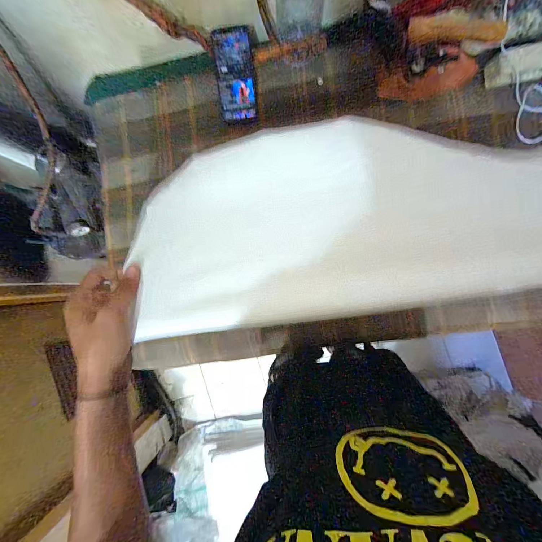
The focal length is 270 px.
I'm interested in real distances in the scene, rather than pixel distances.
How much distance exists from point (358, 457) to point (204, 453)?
1358mm

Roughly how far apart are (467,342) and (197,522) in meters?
1.621

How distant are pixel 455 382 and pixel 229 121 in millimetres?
1426

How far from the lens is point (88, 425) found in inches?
10.62

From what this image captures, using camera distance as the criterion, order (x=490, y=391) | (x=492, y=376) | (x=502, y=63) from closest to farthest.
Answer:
(x=502, y=63) < (x=490, y=391) < (x=492, y=376)

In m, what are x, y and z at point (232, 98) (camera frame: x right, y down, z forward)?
(-0.084, -0.377, 0.585)

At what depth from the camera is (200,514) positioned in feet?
4.445

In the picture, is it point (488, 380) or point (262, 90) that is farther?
point (488, 380)

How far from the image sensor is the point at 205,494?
4.494 ft

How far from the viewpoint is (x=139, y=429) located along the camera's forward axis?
1224mm

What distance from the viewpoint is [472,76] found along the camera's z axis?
0.552 meters

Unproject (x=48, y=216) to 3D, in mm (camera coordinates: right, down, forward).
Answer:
(-665, -162, 799)

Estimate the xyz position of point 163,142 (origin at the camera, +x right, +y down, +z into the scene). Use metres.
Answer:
(-0.248, -0.297, 0.619)

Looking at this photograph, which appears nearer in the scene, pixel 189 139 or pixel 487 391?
pixel 189 139

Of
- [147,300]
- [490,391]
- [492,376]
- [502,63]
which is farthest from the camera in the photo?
[492,376]

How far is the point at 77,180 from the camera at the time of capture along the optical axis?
81.1cm

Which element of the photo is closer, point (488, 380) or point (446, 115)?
point (446, 115)

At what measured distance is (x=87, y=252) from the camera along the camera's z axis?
35.49 inches

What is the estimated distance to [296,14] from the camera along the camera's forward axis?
0.533m

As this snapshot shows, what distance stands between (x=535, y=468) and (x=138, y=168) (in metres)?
1.334

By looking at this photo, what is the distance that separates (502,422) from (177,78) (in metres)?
1.463

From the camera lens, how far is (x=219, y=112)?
59.6 cm

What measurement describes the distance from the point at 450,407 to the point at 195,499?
1304 millimetres
